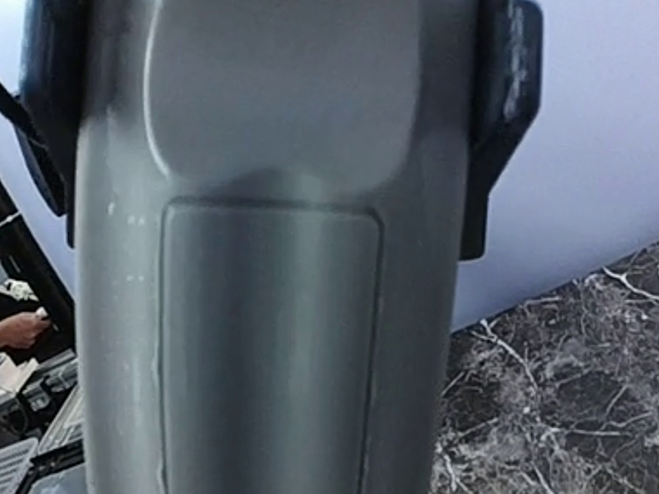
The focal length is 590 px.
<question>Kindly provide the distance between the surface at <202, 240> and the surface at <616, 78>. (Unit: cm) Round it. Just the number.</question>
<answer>69</answer>
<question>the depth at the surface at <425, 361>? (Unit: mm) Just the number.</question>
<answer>74</answer>
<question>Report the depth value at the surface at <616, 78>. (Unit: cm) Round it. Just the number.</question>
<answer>63</answer>
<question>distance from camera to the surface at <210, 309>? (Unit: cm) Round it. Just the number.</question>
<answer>7</answer>
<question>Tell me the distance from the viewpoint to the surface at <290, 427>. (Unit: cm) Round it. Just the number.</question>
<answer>7</answer>
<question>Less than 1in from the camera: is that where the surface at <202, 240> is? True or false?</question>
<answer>false</answer>
